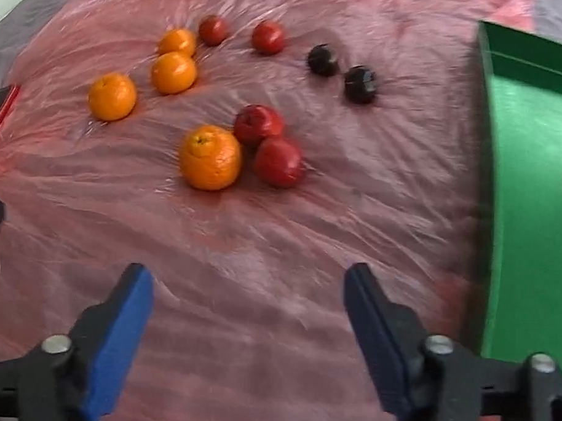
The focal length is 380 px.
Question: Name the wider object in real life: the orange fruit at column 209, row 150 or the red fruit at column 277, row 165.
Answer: orange fruit

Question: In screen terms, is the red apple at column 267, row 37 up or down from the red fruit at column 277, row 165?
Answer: up

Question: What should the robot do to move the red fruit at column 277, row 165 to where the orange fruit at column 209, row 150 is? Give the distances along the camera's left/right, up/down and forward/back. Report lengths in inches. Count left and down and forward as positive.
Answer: (1.7, -0.4, 0.3)

